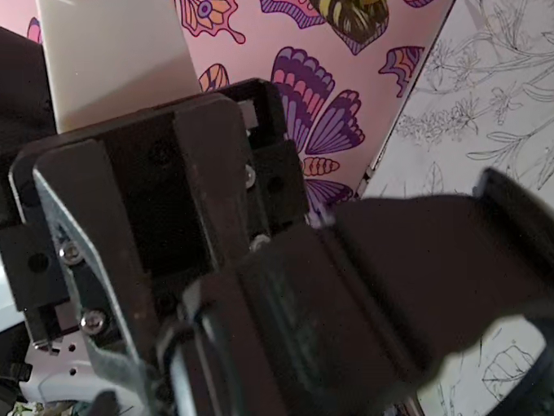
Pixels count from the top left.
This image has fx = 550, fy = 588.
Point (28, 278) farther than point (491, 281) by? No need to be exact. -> Looks like 99 mm.
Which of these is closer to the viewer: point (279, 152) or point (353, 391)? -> Closer: point (353, 391)
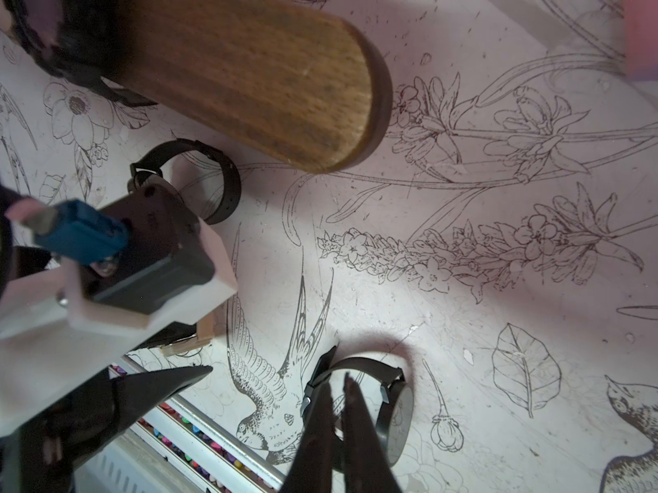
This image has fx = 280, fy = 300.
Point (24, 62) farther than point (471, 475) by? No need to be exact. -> Looks like 115 mm.
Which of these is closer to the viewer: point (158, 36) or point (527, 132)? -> Closer: point (158, 36)
